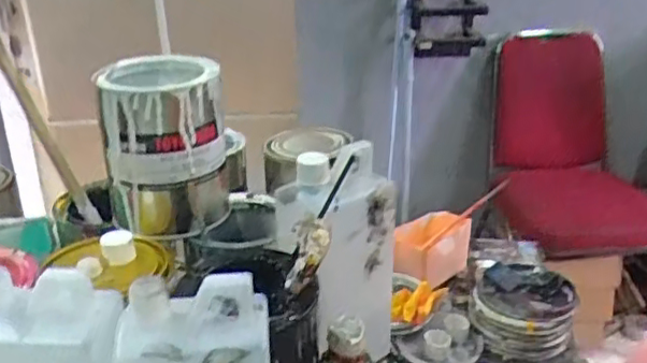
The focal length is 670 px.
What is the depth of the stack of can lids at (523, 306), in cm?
71.4
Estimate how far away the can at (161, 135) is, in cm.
60.8
